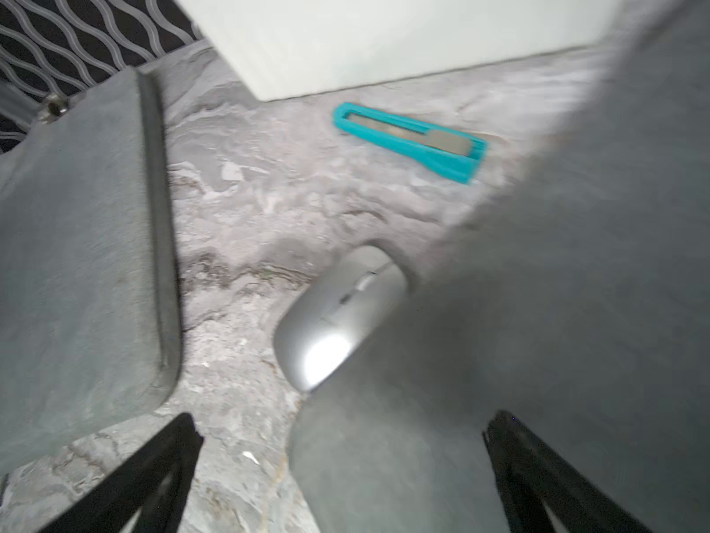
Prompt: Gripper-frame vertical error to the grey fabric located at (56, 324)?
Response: 9.0 centimetres down.

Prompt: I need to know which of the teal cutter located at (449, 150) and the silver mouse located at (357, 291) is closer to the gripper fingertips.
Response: The silver mouse.

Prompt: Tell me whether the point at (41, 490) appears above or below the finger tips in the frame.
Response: Below.

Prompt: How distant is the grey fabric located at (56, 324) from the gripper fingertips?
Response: Approximately 34.7 centimetres.

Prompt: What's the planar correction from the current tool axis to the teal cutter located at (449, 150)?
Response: 7.0 centimetres right, then 6.0 centimetres up.

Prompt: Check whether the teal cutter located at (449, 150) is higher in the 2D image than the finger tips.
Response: Yes.

